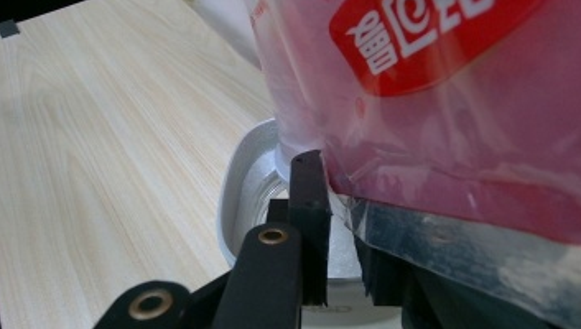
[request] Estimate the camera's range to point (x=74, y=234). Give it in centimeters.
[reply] 25.2 cm
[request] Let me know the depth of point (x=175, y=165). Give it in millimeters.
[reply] 285 mm
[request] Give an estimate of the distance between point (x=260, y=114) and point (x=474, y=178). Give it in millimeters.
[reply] 268 mm
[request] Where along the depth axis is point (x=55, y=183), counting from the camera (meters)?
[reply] 0.286 m
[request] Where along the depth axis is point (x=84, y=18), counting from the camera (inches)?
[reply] 18.6 in
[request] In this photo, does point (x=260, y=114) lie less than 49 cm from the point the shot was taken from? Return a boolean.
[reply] true
